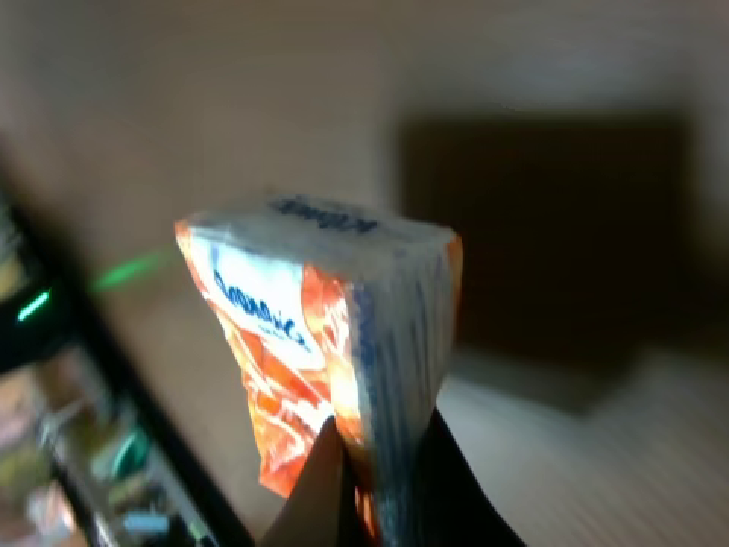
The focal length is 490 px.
What's the depth to the surface at x=529, y=488?
Answer:
12.1 cm
At what distance from the camera does the surface at x=242, y=289 appear?
Answer:
7.9 cm
camera to the surface at x=111, y=272 longer than camera to the surface at x=577, y=441? True or false?
Answer:
True
